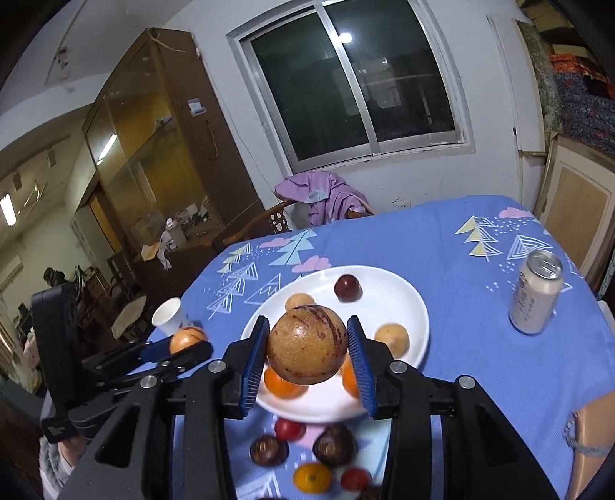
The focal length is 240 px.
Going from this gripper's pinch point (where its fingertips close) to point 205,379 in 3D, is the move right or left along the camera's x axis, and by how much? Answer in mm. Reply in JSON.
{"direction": "left", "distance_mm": 36}

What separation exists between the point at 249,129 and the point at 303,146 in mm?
371

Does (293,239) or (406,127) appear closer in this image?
(293,239)

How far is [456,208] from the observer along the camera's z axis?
462 mm

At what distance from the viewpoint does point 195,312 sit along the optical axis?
0.501 metres

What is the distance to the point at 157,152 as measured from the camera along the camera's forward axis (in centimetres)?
109.4

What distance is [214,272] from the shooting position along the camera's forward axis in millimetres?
635

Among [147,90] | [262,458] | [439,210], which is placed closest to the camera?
[262,458]

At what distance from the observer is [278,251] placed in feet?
1.949

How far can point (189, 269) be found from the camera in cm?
129.4

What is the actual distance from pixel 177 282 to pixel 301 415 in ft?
4.905

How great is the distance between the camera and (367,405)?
7.0cm

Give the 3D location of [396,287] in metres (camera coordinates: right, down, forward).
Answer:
(0.126, 0.035, 0.322)

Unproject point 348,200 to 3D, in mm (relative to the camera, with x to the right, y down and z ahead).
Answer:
(166, -259, 961)

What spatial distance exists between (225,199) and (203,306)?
0.910m

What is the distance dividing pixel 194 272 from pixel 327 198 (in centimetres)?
87.9

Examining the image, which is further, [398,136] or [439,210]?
[398,136]

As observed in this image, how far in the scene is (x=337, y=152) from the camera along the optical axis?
1354 millimetres

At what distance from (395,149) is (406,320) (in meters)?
1.240

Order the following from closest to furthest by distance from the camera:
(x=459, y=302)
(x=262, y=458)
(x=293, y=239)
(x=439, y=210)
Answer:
(x=262, y=458), (x=459, y=302), (x=439, y=210), (x=293, y=239)

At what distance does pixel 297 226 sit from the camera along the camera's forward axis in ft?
5.057

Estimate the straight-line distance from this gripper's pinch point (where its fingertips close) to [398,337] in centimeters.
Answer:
15.7

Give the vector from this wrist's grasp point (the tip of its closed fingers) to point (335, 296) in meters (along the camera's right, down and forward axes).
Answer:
(0.042, 0.018, 0.251)

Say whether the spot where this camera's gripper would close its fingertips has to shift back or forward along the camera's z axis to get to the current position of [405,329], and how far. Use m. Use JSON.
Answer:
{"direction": "forward", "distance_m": 0.124}

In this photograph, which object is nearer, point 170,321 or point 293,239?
point 170,321

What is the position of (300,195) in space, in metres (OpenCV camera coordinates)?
(-0.046, -0.333, 1.156)

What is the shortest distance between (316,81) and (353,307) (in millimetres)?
1395
